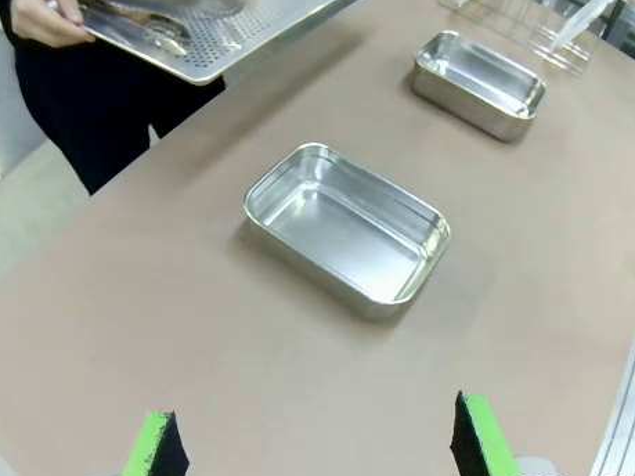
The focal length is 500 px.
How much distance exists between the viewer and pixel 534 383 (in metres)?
0.454

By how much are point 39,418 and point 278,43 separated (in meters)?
2.142

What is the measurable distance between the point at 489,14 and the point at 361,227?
0.607 meters

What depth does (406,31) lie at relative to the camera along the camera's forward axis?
2.566 ft

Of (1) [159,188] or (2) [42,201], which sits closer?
(1) [159,188]

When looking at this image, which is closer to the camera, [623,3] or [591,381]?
[591,381]

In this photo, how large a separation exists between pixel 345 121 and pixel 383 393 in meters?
0.351

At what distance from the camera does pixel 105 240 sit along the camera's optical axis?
1.605ft

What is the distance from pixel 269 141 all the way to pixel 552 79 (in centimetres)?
51.7

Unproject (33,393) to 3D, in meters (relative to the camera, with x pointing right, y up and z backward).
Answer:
(-0.257, -0.138, -0.388)

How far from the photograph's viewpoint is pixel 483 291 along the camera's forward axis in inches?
20.06

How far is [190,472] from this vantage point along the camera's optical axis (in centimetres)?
37.2

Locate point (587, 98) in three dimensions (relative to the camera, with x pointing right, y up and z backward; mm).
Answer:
(461, 243, -755)

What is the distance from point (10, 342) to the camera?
1.350 feet

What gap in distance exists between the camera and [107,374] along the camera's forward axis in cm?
41.1

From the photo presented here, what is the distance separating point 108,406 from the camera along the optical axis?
39.4 cm

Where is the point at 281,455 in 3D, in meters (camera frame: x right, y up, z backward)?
(-0.030, -0.181, -0.391)

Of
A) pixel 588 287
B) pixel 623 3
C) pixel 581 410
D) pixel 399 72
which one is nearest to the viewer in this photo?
pixel 581 410

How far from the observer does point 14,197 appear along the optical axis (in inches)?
63.34

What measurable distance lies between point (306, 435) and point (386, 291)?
0.165m

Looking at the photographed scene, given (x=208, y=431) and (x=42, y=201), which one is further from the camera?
(x=42, y=201)

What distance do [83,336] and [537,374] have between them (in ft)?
1.458

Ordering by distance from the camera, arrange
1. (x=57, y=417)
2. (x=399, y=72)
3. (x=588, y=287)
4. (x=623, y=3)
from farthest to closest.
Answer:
(x=623, y=3) > (x=399, y=72) > (x=588, y=287) > (x=57, y=417)
